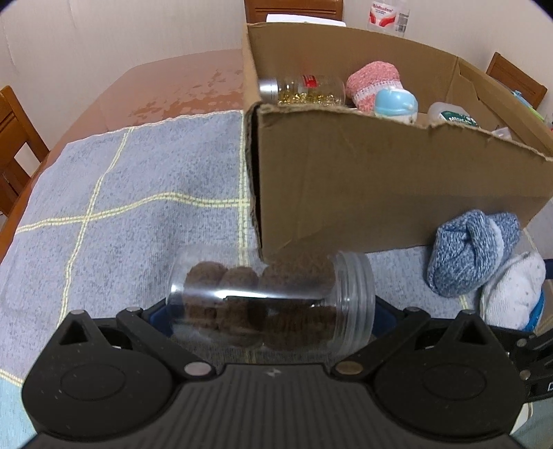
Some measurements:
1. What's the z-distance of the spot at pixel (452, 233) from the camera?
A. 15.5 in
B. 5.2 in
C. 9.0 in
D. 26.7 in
B. 5.2 in
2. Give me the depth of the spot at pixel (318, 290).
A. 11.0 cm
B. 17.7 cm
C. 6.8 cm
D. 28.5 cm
A. 11.0 cm
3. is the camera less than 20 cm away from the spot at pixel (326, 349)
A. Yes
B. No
A. Yes
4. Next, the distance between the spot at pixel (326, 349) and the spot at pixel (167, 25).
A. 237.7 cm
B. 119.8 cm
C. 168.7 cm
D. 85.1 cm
B. 119.8 cm
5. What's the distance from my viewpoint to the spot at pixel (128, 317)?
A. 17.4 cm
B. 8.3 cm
B. 8.3 cm
